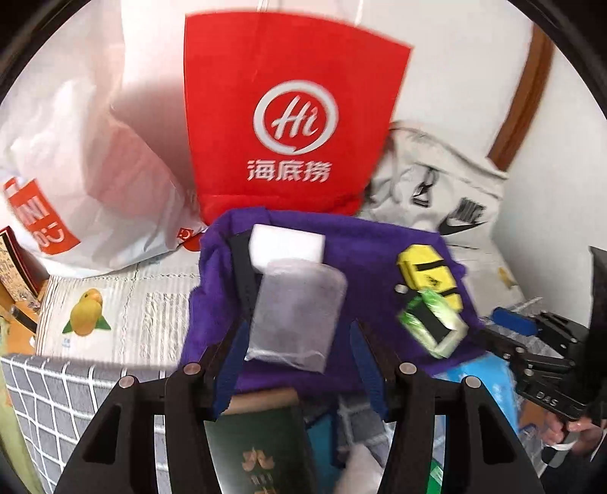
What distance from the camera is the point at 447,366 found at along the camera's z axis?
0.646 ft

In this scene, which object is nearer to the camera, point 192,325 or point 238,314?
point 192,325

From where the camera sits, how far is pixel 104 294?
21.1cm

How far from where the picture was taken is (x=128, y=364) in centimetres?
17.5

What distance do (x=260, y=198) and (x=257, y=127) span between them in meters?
0.10

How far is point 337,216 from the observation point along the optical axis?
0.30m

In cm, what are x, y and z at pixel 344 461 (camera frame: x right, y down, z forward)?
(4.3, 18.7, 15.9)

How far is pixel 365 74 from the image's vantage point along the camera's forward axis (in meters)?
0.17

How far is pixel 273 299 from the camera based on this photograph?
0.737 ft

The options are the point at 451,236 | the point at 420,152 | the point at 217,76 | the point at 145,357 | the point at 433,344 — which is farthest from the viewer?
the point at 451,236

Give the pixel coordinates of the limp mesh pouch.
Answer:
(295,308)

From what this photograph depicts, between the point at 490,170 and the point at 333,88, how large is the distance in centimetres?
34.8

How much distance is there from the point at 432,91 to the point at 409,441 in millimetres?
504

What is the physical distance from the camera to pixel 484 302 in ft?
1.01

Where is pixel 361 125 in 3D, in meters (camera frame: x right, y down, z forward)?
(0.068, -0.152, 0.218)

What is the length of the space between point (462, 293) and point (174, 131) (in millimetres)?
474

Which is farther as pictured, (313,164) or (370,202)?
(370,202)

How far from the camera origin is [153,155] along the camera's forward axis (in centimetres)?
19.9
